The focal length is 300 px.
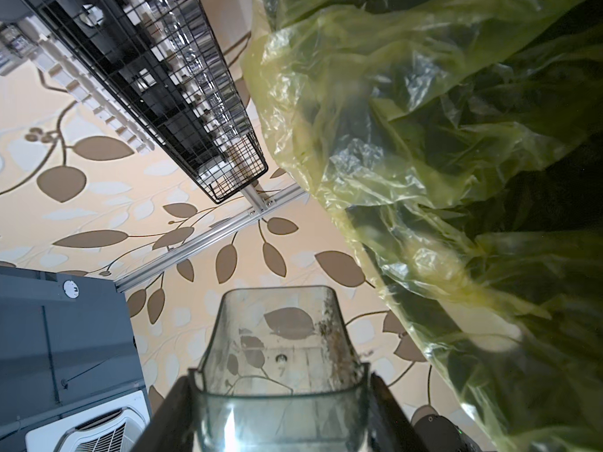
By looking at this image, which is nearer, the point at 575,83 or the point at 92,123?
the point at 575,83

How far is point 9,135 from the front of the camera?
0.405m

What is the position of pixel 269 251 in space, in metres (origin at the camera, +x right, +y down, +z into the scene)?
(-0.102, 0.072, 0.922)

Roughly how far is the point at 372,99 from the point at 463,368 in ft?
0.418

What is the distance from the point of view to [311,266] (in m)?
0.885

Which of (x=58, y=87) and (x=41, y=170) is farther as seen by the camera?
(x=41, y=170)

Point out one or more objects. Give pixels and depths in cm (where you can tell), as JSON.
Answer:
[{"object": "yellow-green bag", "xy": [445, 151], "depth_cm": 16.0}, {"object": "clear smoky tray", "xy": [280, 381]}]

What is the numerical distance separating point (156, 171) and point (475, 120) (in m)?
0.592

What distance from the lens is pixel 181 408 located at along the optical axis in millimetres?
76

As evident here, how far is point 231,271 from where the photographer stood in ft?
3.066

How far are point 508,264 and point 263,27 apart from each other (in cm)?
17.9

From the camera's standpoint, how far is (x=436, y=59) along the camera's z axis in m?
0.123

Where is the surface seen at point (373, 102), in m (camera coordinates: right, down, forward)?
(0.032, -0.052, 0.136)

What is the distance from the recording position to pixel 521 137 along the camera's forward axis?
0.528 feet

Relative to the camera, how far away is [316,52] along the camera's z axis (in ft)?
0.486

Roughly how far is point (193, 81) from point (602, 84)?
27.3 centimetres

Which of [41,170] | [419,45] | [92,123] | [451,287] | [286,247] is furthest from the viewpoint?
[286,247]

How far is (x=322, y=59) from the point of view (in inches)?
5.79
